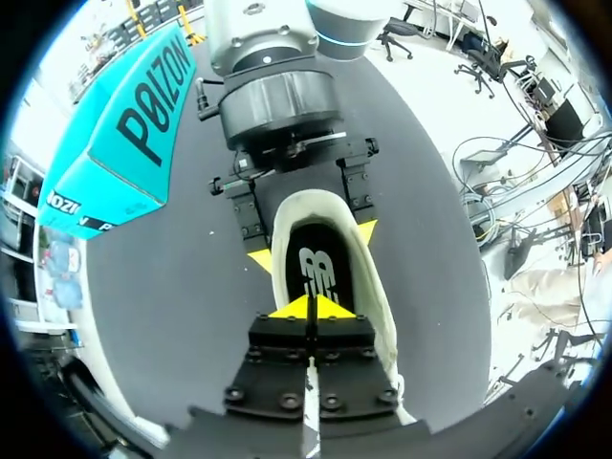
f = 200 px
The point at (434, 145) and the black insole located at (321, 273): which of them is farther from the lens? The point at (434, 145) is more distant.
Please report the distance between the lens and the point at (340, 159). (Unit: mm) About 155 mm.
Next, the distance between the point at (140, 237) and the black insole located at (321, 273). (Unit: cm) Roughly 27.1 cm.
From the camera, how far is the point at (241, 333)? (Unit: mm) Around 198 mm.
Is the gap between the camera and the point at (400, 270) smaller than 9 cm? no
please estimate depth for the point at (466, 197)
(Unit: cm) 76.7 cm or so.
